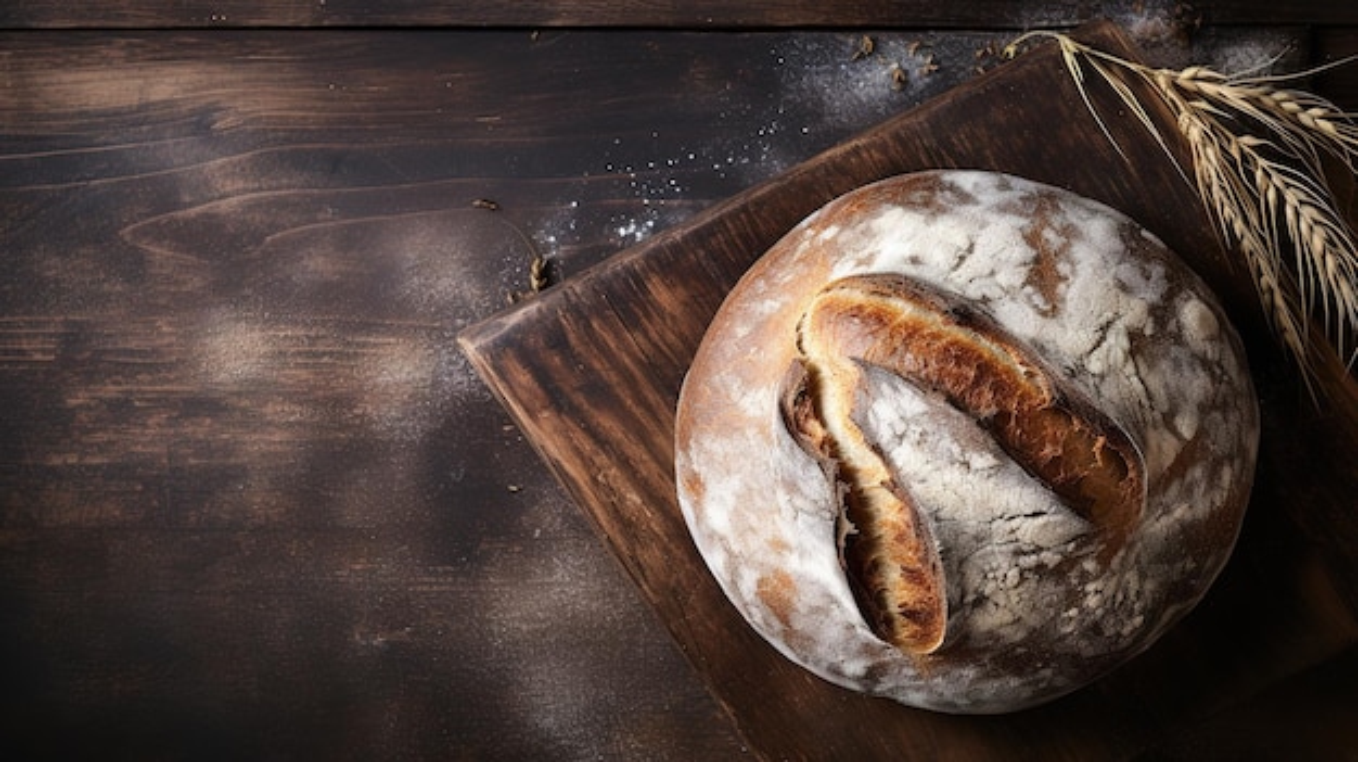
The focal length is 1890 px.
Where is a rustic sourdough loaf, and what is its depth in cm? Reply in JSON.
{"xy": [966, 441], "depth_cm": 70.1}
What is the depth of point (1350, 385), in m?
0.850
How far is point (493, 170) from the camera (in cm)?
95.5
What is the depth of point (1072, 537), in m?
0.714
